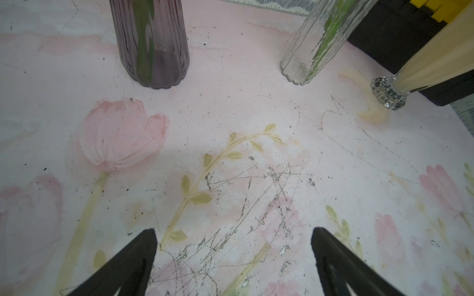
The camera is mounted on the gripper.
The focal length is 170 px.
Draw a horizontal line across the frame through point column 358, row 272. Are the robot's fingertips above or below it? Above
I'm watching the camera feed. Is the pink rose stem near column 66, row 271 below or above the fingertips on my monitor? Below
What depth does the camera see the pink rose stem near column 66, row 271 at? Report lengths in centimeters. 17.1
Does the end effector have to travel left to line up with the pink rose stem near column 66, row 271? Yes
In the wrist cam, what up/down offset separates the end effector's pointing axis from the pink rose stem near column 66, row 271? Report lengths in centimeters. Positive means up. -9.9
